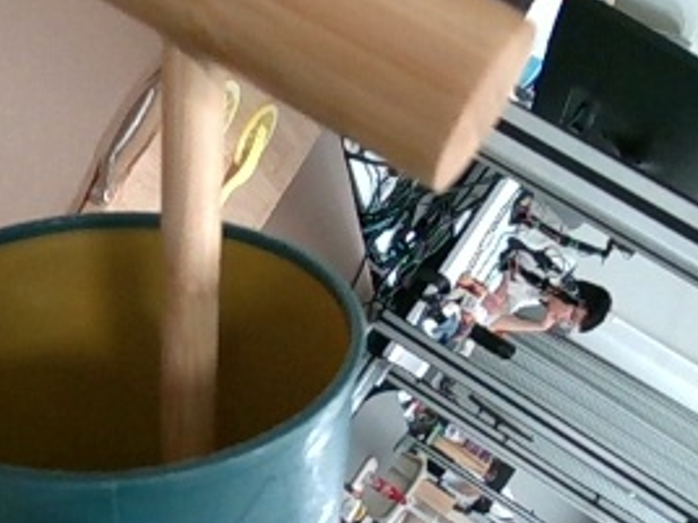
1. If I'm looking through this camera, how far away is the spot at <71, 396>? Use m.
0.189
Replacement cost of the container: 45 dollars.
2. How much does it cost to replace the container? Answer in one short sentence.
It costs 45 dollars.
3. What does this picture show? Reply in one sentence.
A wooden mallet-like object rests with its handle inside a teal container, with tangled cables, metal framing and a person in a cluttered workspace behind it.
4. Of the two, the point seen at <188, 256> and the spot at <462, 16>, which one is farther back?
point seen at <188, 256>
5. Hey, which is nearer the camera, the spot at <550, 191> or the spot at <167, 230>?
spot at <167, 230>
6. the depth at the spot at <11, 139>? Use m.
0.569
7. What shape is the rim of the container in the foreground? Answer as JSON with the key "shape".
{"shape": "round"}
